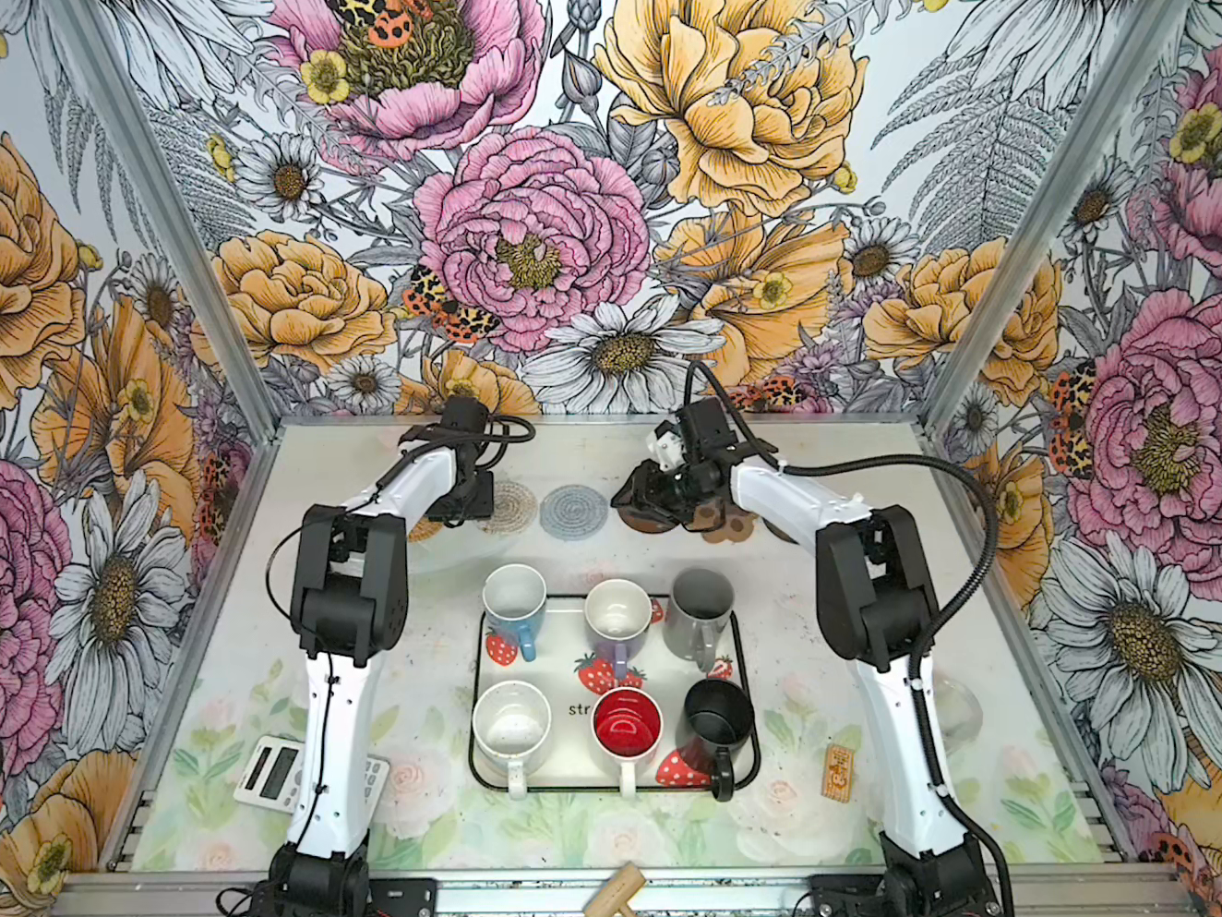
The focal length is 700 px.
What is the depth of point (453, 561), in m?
1.069
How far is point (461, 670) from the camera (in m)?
0.945
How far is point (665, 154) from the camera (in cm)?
93.7
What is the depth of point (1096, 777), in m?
0.896
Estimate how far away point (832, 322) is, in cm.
114.1
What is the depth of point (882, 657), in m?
0.636
